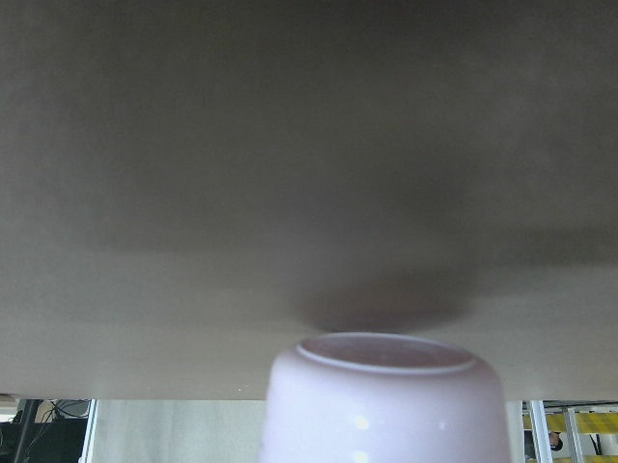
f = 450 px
Where along the depth axis is the point at x=81, y=134, counting from the camera? [centimeters] Reply in plain English.
Its depth is about 4.2cm.
Would you say the point at x=141, y=426 or the point at x=341, y=300 is farther from the camera? Reply in plain English.
The point at x=141, y=426 is the more distant one.
Verify: the point at x=521, y=313 has smaller depth from the camera than the point at x=418, y=197.
No.
Camera distance of the point at x=356, y=168? [centimeters] Reply in plain English.
About 4.7cm.
Need depth of the point at x=470, y=370 from the camera. [centimeters] Reply in plain English.
That's 10.1cm.
